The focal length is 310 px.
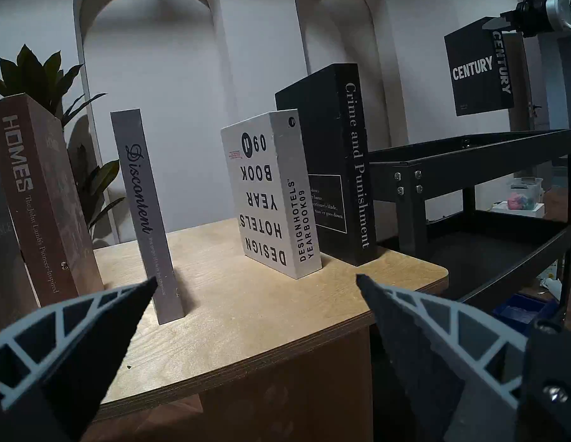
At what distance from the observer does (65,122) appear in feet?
3.984

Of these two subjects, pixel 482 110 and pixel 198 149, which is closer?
pixel 482 110

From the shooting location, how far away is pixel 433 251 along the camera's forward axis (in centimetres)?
84.5

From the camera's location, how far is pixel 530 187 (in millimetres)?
1875

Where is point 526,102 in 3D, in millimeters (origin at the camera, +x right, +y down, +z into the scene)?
(2780, -1317, 3171)

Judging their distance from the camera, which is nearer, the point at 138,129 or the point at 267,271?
the point at 138,129

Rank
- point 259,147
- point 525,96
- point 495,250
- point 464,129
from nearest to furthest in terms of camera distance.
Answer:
1. point 259,147
2. point 495,250
3. point 464,129
4. point 525,96

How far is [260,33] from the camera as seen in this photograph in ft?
5.542

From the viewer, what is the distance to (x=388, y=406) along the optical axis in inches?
23.22

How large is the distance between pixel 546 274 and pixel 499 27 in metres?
1.696

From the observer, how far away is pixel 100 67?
4.961ft

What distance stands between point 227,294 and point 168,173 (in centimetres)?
154.3

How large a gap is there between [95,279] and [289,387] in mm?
463

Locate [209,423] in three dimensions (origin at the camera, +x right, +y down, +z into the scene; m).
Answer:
(-0.152, 0.418, 0.598)

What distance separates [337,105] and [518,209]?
82.65 inches

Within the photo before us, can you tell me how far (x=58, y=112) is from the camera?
4.106ft

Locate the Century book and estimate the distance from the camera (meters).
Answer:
[477, 73], 0.698 meters

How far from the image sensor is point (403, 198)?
43.1 centimetres
